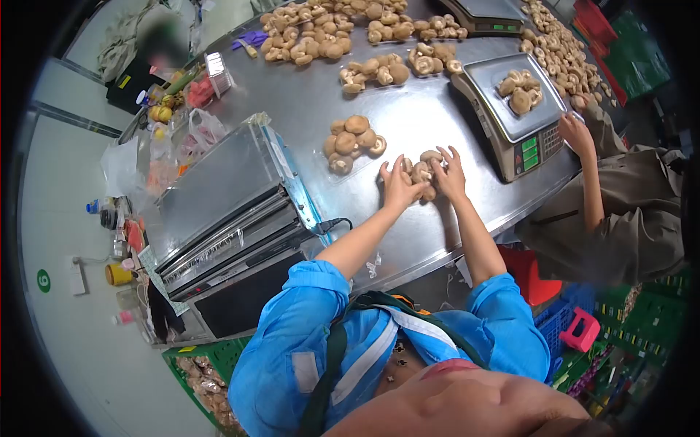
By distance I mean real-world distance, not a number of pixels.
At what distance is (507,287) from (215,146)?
2.195 ft

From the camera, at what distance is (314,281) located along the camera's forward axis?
314 millimetres

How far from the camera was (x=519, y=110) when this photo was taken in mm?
421

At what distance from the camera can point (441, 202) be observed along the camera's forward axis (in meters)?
0.566

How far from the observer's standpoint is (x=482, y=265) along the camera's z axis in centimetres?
39.1

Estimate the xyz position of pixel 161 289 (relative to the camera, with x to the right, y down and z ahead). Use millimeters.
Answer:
(-743, 296, 567)

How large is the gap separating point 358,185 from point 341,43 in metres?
0.468

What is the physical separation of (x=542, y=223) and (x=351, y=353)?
0.668m

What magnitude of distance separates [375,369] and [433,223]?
1.430ft

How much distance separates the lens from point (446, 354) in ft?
0.600

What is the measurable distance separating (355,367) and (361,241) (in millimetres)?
246

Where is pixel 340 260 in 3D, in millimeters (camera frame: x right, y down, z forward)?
(-29, 83, 374)

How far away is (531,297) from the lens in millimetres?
888

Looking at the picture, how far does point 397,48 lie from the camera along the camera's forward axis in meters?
0.616

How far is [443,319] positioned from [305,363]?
225 millimetres

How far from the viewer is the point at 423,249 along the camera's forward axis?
0.552m

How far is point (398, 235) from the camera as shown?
55.7cm

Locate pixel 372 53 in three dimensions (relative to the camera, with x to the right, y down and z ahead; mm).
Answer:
(47, -519, 601)
